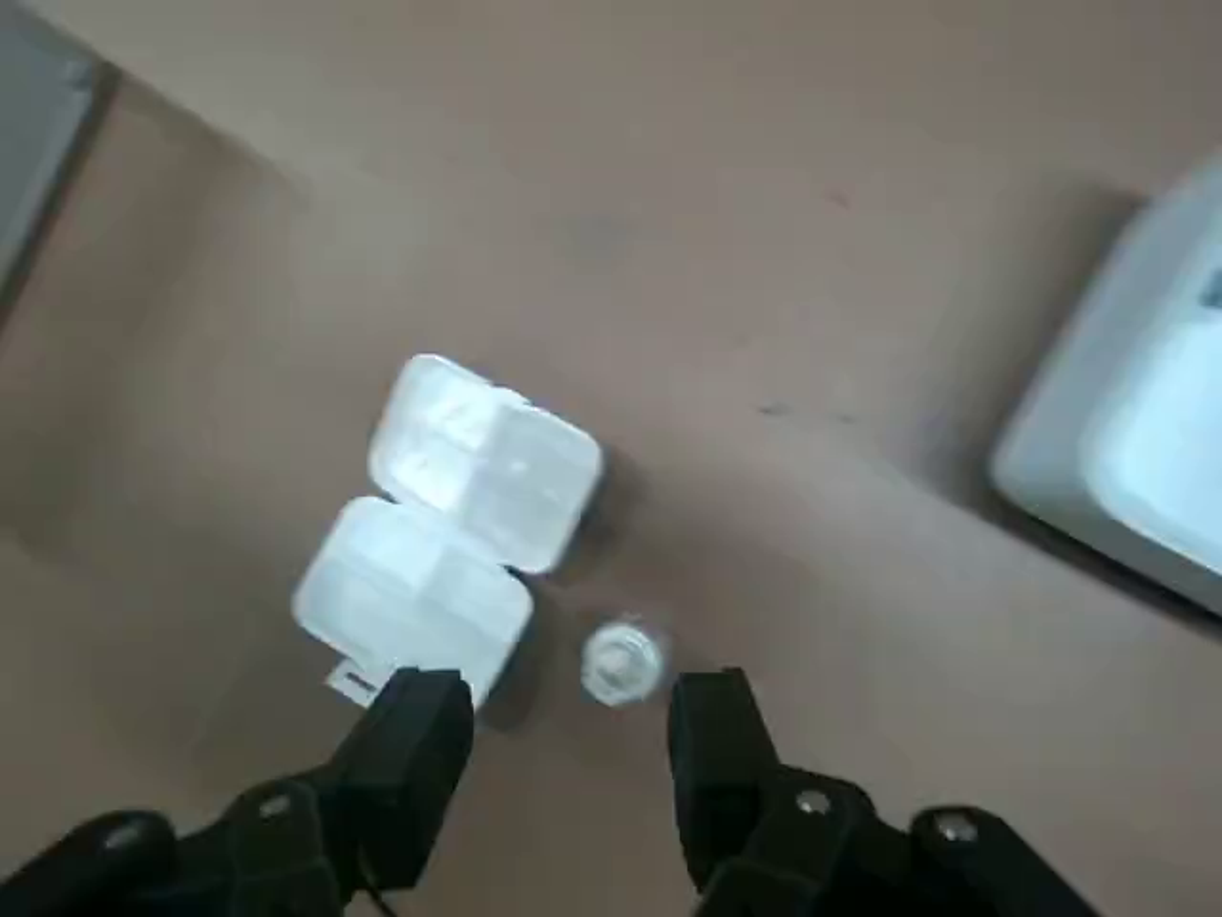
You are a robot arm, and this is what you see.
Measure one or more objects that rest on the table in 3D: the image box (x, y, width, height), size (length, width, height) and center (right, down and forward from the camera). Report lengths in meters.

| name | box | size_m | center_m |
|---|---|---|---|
| white plastic device | [294, 355, 307, 352] | [0.161, 0.111, 0.028] | [-0.082, 0.041, 0.366] |

